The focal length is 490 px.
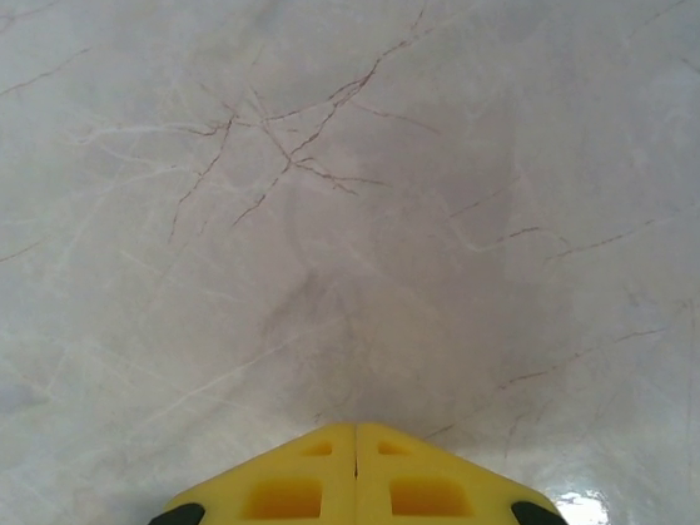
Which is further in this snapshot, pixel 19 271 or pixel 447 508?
pixel 19 271

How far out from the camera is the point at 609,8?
78 millimetres

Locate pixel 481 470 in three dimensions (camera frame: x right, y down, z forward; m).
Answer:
(0.019, 0.030, 0.071)

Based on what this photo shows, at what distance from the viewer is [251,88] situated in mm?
88

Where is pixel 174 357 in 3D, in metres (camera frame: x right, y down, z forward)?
(-0.036, 0.020, 0.101)

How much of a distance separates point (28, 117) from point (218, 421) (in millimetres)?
72

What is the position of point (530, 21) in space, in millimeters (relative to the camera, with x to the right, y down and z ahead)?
(29, -39, 80)

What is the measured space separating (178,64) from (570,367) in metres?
0.090

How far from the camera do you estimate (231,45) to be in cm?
8.7

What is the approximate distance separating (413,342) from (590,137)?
47 mm

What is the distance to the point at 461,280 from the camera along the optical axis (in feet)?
0.293

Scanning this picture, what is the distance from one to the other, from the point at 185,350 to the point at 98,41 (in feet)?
0.201

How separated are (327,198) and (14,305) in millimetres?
72

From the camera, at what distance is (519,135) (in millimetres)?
83

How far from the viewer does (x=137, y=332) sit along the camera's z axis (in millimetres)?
101

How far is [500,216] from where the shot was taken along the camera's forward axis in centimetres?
8.6

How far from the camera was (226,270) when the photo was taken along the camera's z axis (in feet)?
0.313

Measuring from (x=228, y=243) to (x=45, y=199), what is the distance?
0.129ft

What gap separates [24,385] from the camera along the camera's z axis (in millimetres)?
108

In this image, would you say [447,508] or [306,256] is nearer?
[447,508]
